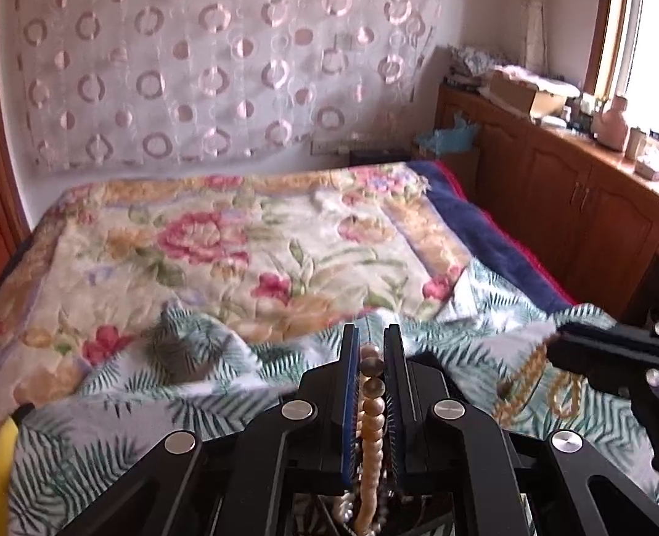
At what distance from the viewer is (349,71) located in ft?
5.897

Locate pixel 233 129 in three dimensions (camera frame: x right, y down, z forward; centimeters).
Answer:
(-51.3, -70.4, 183.9)

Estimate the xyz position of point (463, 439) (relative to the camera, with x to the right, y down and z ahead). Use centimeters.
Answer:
(2.7, 3.6, 7.0)

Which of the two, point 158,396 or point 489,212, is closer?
point 158,396

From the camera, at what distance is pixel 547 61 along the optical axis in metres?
1.597

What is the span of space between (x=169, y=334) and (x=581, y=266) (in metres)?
1.453

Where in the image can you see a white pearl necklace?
[370, 430]

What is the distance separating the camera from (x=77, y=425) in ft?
0.890

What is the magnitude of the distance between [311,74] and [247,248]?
1.230m

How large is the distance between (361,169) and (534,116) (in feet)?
2.777

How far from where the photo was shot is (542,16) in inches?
57.65

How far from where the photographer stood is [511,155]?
1.559m

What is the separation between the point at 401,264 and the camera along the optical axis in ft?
3.113

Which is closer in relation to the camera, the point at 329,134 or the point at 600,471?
the point at 600,471

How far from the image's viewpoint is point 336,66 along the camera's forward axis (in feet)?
5.807

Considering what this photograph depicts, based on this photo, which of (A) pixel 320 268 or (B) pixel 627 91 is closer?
(A) pixel 320 268

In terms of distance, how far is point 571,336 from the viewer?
13.4cm

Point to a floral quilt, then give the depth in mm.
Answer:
(250, 254), 960 mm

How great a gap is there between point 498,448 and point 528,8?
222.3 cm
